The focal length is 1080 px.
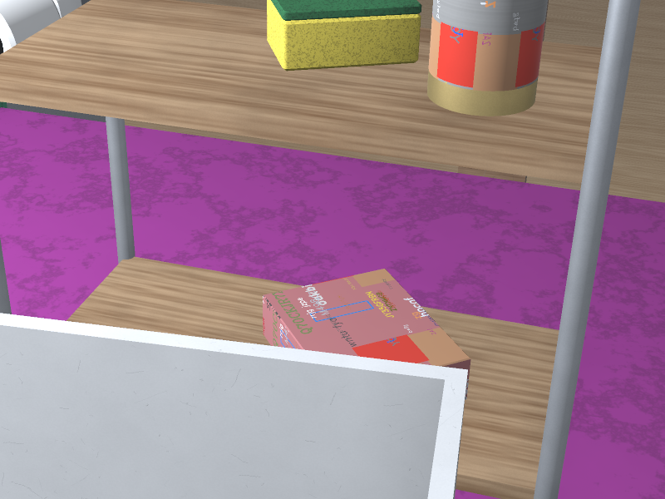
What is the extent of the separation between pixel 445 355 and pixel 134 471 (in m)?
0.305

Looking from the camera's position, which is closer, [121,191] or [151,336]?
[151,336]

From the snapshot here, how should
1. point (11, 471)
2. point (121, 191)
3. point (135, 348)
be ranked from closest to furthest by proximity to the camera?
point (135, 348), point (11, 471), point (121, 191)

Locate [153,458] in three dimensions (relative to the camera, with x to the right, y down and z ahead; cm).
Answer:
(-7.8, 9.1, 46.9)

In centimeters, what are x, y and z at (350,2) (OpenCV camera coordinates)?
(1.1, -15.1, 66.0)

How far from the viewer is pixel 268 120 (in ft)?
1.966

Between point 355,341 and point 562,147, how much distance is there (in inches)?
9.16

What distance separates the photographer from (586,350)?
2.706 ft

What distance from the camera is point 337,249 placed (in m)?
0.951

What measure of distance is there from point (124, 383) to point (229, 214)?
0.560 m

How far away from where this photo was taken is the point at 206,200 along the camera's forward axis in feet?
3.372

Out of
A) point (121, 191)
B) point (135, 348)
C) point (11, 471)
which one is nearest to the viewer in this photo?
point (135, 348)

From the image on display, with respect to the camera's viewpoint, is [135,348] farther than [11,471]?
No

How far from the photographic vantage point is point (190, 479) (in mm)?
472

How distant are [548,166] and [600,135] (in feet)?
0.115

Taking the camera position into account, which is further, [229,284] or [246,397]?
[229,284]

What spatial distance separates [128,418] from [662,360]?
0.489 m

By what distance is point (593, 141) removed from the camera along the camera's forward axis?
54.6 centimetres

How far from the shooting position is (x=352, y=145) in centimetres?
59.2

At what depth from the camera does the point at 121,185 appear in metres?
0.869

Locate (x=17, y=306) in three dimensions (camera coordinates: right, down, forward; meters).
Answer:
(-0.251, 0.045, 0.861)

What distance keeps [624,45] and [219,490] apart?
282 mm

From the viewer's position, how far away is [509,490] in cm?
67.6
